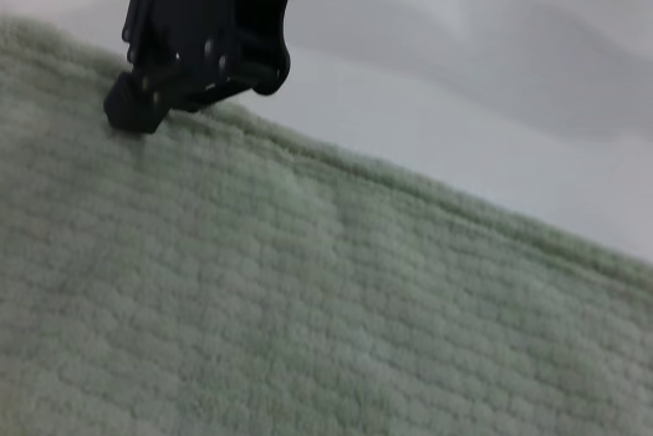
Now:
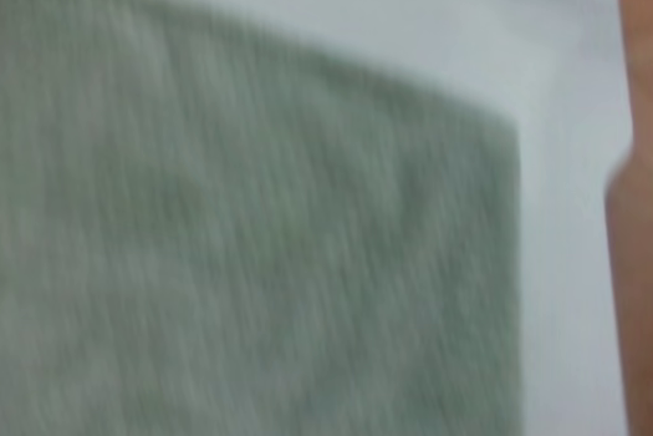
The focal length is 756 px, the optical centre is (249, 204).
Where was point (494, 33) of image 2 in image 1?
out of view
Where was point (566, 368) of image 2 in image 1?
out of view
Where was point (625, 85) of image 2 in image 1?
out of view
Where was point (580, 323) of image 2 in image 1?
out of view
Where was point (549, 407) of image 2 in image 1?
out of view
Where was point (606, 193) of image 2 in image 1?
out of view
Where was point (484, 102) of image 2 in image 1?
out of view
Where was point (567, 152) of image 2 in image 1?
out of view
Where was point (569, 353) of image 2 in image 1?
out of view
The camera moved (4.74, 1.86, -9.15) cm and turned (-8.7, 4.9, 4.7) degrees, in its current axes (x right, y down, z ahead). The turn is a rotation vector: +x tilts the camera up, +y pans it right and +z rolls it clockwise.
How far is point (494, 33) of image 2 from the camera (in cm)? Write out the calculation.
Match in image 1: out of view, so can't triangulate
Depth by eye ≈ 48.2 cm
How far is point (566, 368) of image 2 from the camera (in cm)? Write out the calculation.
Match in image 1: out of view, so can't triangulate
Depth by eye ≈ 36.2 cm
